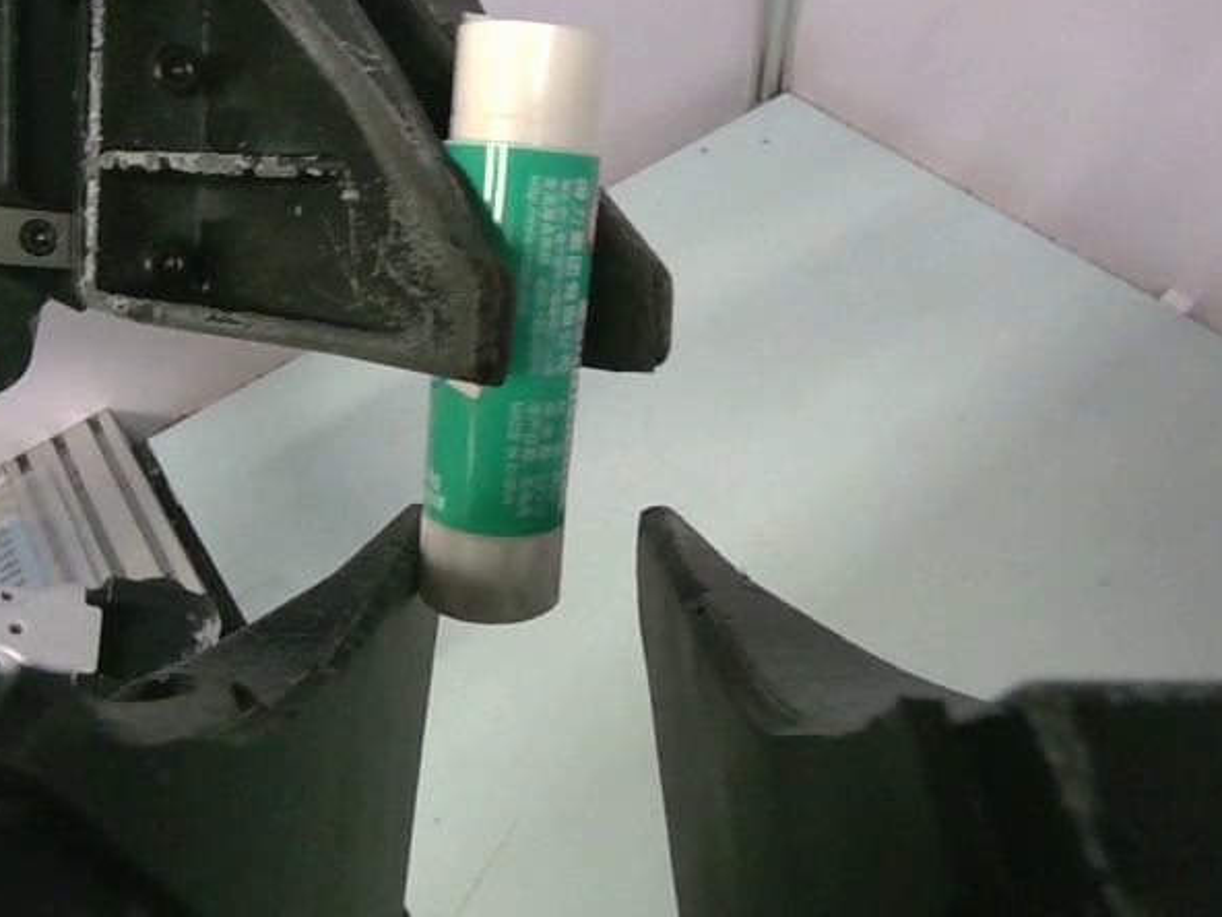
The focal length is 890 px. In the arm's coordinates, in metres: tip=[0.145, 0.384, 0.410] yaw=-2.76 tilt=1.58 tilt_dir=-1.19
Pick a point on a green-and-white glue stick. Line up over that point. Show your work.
Green-and-white glue stick: pixel (529, 65)
Spot straight below the gripper: (536, 527)
Offset right in the image ≈ 0.010 m
Offset up in the image ≈ 0.010 m
Image right, in the arm's axes = (cos(yaw), sin(yaw)) = (cos(-2.76), sin(-2.76)) = (-0.928, -0.372)
Image up, in the arm's axes = (-sin(yaw), cos(yaw)) = (0.372, -0.928)
Move = offset right · image right + offset up · image up = 0.010 · (-0.928, -0.372) + 0.010 · (0.372, -0.928) = (-0.006, -0.013) m
Target = tip + move = (0.145, 0.384) + (-0.006, -0.013) = (0.139, 0.371) m
Distance to move = √((-0.006)² + (-0.013)²) = 0.014 m
Already lined up (within 0.02 m)? 0.014 < 0.02, so yes
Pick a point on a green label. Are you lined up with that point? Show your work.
Green label: pixel (498, 426)
Spot straight below the gripper: (536, 527)
Offset right in the image ≈ 0.002 m
Offset up in the image ≈ -0.016 m (measured parallel to the ground, though from here the point appears above the landing spot)
Image right, in the arm's axes = (cos(yaw), sin(yaw)) = (cos(-2.76), sin(-2.76)) = (-0.928, -0.372)
Image up, in the arm's axes = (-sin(yaw), cos(yaw)) = (0.372, -0.928)
Move = offset right · image right + offset up · image up = 0.002 · (-0.928, -0.372) + (-0.016) · (0.372, -0.928) = (-0.008, 0.014) m
Target = tip + move = (0.145, 0.384) + (-0.008, 0.014) = (0.137, 0.398) m
Distance to move = √((-0.008)² + 0.014²) = 0.016 m
Lined up (within 0.02 m)? 0.016 < 0.02, so yes
